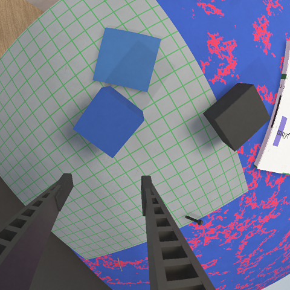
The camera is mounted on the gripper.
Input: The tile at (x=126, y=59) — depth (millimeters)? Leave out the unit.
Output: 218
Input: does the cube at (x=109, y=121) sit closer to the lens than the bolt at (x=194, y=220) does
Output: yes
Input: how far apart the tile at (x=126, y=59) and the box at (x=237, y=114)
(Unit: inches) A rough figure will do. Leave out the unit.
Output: 7
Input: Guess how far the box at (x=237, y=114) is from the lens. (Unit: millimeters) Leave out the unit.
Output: 209
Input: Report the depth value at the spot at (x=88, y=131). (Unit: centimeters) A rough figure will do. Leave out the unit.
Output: 20
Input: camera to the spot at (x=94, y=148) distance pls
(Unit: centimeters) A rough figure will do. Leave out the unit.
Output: 27
